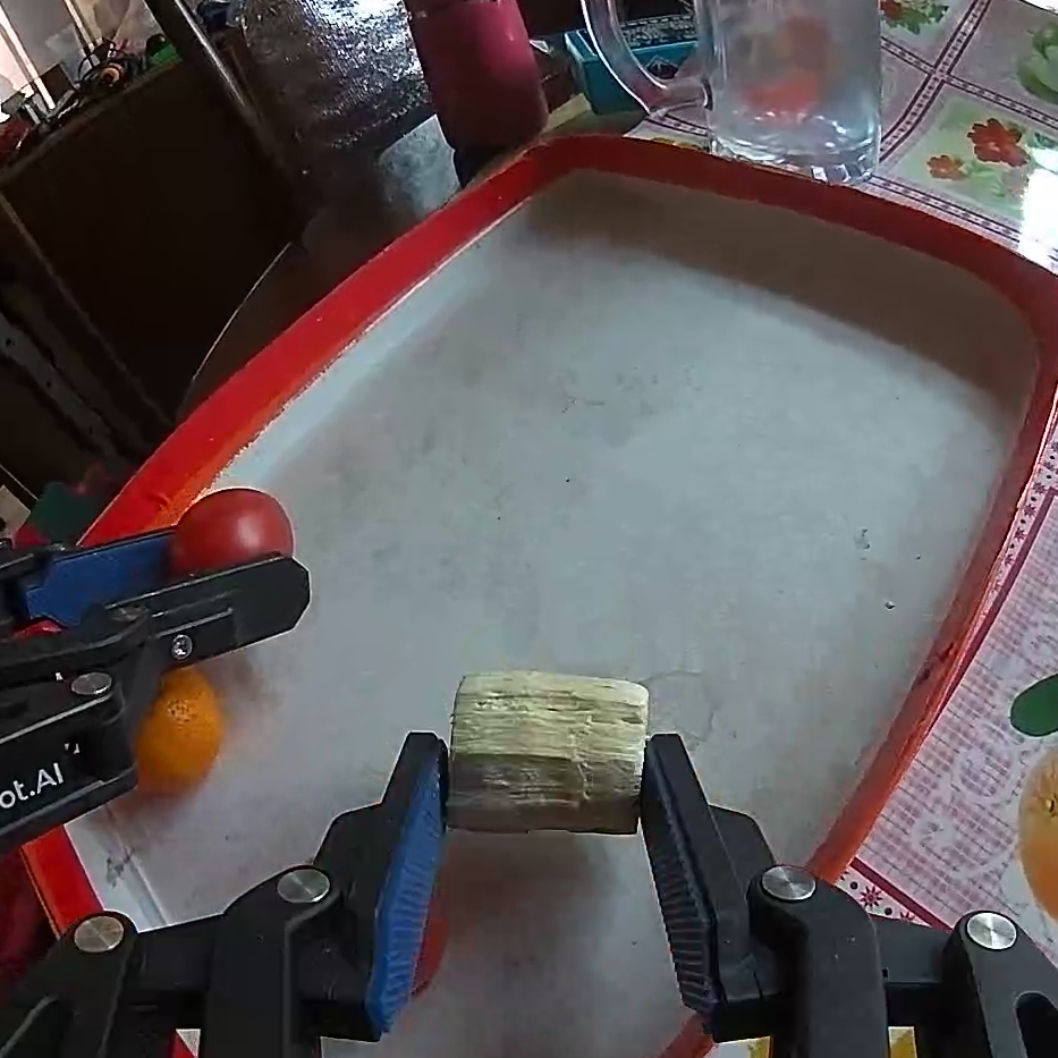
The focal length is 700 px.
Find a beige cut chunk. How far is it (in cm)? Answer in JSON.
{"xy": [549, 752], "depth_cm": 10.8}
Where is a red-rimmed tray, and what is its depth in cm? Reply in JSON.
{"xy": [705, 429], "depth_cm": 18.4}
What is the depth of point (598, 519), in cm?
17.7
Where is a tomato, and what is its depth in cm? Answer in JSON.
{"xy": [234, 526], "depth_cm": 15.5}
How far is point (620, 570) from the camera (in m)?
0.168
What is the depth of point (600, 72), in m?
0.299
